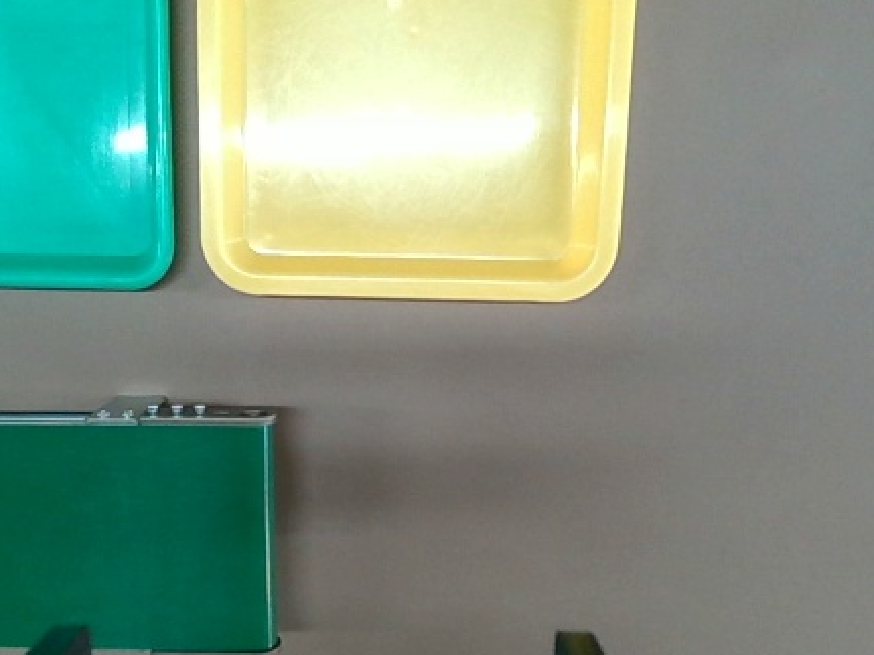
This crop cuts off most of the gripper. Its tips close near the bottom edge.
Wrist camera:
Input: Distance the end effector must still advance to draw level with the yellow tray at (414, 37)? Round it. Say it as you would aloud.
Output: thirty-six centimetres
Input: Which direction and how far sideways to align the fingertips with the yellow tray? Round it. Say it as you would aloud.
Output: right by three centimetres
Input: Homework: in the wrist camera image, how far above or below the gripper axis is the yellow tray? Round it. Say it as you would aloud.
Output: up by twenty-three centimetres
